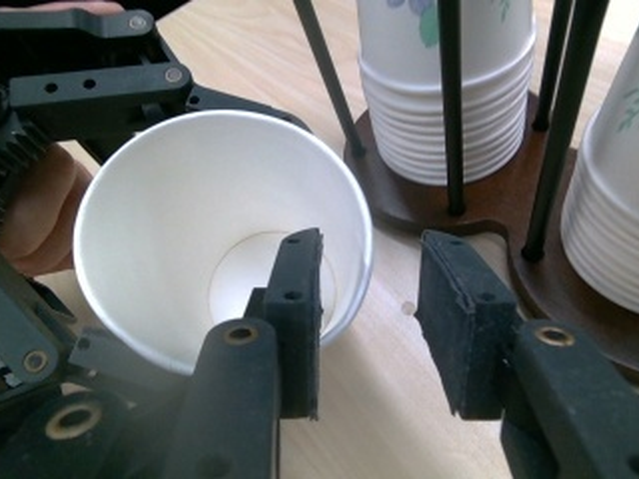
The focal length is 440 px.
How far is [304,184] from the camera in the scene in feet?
0.439

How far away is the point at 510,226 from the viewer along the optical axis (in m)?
0.182

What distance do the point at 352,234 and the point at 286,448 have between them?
0.325 feet

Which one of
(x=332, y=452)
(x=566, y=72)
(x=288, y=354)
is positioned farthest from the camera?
(x=332, y=452)

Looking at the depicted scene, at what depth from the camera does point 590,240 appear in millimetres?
146

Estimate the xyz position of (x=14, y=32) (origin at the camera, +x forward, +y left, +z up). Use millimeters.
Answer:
(121, 84, 57)

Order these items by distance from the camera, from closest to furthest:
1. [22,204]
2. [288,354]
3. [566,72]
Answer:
1. [288,354]
2. [566,72]
3. [22,204]

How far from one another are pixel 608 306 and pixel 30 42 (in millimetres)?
203

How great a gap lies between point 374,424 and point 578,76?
132 mm

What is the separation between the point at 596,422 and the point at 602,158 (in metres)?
0.107

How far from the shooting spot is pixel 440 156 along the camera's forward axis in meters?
0.187

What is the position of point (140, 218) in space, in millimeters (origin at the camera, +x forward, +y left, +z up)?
(129, 52, 6)

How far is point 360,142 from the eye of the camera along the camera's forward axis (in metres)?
0.227

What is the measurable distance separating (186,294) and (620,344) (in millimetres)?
148

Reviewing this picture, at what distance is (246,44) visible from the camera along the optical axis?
1.158 feet

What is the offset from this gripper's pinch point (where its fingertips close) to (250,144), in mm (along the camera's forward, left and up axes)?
(15, 32, 34)

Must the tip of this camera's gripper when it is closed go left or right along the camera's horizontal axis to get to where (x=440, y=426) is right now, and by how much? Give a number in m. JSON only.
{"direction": "right", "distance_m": 0.032}

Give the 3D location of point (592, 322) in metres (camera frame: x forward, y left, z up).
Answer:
(0.151, -0.097, -0.029)

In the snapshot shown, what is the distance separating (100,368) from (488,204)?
0.526 feet

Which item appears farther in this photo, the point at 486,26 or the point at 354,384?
the point at 354,384

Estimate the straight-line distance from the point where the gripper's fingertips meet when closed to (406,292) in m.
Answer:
0.084

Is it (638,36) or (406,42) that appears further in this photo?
(406,42)

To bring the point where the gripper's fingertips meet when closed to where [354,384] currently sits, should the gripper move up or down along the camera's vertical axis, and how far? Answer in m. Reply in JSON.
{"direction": "down", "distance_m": 0.052}

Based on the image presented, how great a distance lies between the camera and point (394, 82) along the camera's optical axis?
0.166 metres

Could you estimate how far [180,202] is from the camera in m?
0.138

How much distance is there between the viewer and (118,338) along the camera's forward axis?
99mm

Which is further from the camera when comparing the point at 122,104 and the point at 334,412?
the point at 334,412
